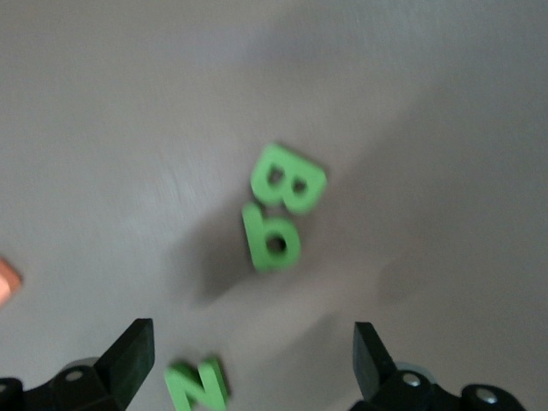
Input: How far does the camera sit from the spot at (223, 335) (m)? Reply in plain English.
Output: Along the camera's viewing axis, the spot at (223, 335) is 0.188 meters out.
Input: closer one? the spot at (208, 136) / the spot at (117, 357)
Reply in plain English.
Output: The spot at (208, 136) and the spot at (117, 357) differ in depth, and the closer of them is the spot at (117, 357).
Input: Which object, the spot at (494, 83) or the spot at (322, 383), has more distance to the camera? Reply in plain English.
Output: From the camera's viewpoint, the farther of the spot at (494, 83) and the spot at (322, 383) is the spot at (322, 383).
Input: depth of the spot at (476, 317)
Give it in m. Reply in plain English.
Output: Measured from the camera, the spot at (476, 317) is 0.175 meters away.
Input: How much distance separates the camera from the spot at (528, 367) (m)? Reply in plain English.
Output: The scene depth at the spot at (528, 367) is 0.179 meters.
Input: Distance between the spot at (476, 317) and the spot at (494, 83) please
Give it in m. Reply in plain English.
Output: distance from the spot at (476, 317) to the spot at (494, 83) is roughly 0.116 meters
